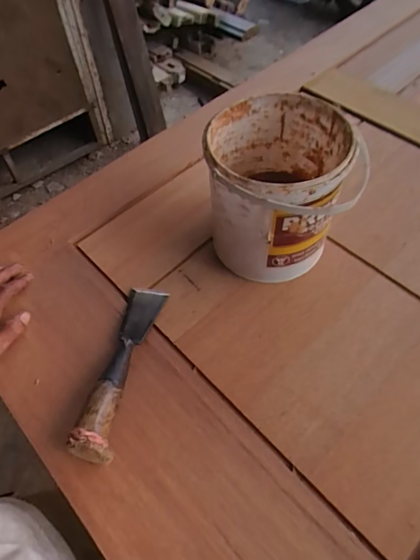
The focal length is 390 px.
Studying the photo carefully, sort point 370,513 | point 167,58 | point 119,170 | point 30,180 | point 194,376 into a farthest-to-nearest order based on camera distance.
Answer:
point 167,58
point 30,180
point 119,170
point 194,376
point 370,513

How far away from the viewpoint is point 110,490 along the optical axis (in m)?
0.43

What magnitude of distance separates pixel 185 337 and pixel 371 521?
0.981ft

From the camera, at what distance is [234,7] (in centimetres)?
242.6

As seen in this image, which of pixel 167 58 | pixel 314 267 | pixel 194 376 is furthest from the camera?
pixel 167 58

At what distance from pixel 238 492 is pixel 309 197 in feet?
1.10

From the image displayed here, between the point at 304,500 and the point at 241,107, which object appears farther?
the point at 241,107

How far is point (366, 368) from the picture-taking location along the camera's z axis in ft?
1.64

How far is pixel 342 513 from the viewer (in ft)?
1.36

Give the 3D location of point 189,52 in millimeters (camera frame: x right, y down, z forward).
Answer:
(-118, -1315, 2229)

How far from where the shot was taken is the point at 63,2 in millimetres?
1452

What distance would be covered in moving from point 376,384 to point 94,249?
460mm

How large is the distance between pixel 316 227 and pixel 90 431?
1.184 feet

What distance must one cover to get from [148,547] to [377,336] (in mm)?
376

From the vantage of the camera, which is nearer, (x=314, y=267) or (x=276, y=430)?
(x=276, y=430)

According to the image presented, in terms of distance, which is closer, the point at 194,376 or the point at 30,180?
the point at 194,376

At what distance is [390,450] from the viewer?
1.460 feet

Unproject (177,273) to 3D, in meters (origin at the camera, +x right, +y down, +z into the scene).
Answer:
(-0.050, -0.009, 0.594)

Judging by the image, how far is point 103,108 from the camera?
5.931 ft

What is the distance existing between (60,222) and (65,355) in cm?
24.5

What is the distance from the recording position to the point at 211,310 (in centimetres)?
55.5

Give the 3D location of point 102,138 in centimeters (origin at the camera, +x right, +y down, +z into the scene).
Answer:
(-52.3, -68.9, 188.6)

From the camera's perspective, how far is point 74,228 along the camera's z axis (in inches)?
25.42
